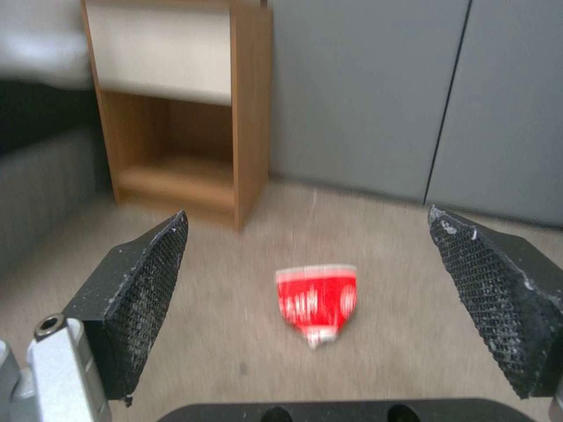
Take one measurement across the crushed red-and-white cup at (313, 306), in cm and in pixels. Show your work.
Real size ≈ 14.6 cm
Edge pixels: (279, 309), (355, 304)
Size in the image = sqrt((355 - 279)^2 + (309 - 304)^2) = 76 px
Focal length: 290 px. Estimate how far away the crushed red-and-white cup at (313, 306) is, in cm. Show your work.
Depth = focal length * real size / size in the image = 290 * 14.6 / 76 = 55.7 cm
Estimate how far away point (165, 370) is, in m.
0.472
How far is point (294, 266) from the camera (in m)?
0.678
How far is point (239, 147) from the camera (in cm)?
69.9
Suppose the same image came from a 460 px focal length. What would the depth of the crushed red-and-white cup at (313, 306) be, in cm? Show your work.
Depth = focal length * real size / size in the image = 460 * 14.6 / 76 = 88.4 cm
